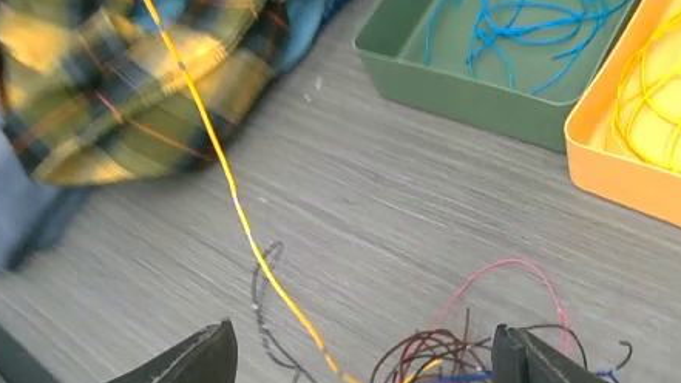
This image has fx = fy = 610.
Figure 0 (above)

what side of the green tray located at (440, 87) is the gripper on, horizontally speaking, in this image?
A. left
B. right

A

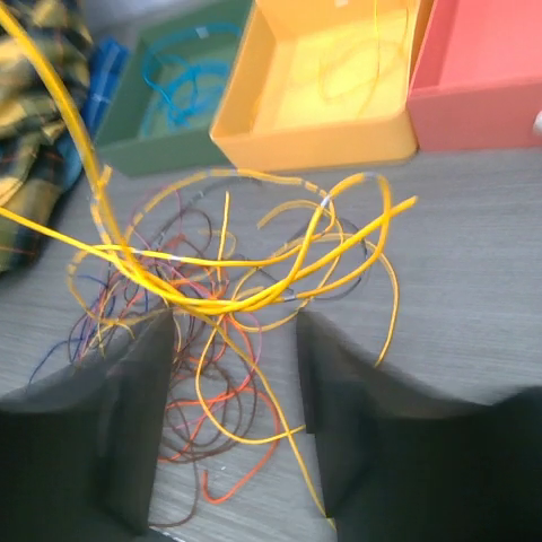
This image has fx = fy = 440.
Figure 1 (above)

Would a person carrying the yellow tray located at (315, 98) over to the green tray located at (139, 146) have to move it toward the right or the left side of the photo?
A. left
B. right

A

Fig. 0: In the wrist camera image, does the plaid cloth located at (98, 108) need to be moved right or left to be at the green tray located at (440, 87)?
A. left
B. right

B

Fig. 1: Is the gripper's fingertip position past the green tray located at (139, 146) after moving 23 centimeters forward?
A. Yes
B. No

B

